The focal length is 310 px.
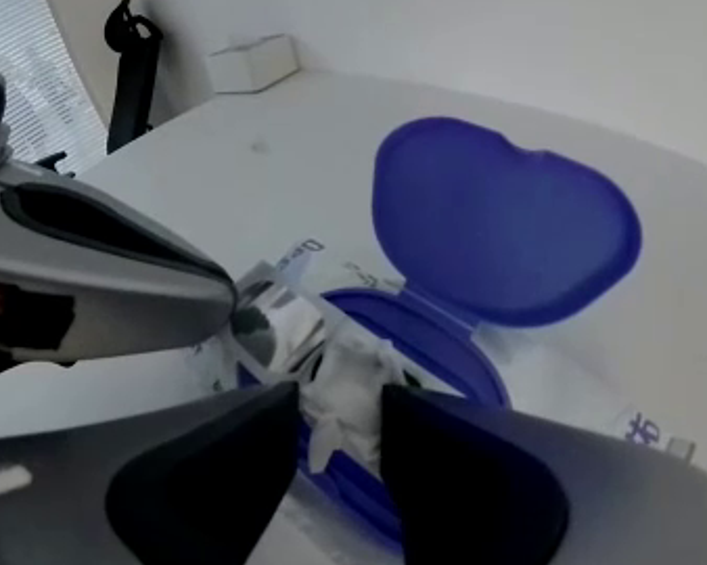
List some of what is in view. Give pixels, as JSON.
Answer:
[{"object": "white wipe", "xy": [346, 377]}]

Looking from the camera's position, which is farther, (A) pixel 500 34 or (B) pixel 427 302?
(A) pixel 500 34

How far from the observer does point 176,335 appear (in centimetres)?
10.4

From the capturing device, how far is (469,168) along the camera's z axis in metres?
0.13

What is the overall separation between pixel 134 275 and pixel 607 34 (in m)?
0.40

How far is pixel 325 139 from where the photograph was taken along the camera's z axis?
0.30 m

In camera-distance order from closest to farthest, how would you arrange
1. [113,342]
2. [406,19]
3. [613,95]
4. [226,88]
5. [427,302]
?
[113,342] < [427,302] < [613,95] < [406,19] < [226,88]

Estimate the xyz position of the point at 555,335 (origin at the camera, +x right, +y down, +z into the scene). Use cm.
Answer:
(10.3, 3.0, 14.8)

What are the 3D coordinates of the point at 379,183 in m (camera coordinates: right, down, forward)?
(0.012, -0.045, 0.138)

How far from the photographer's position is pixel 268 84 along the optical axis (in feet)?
1.48

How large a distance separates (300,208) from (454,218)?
0.473 feet

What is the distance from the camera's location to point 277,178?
0.27 m

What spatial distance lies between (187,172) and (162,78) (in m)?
1.02

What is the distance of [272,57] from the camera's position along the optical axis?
0.43m

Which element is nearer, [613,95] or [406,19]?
[613,95]

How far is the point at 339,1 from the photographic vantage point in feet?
1.12

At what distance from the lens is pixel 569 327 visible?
14.9 cm

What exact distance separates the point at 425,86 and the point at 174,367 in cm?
41.5
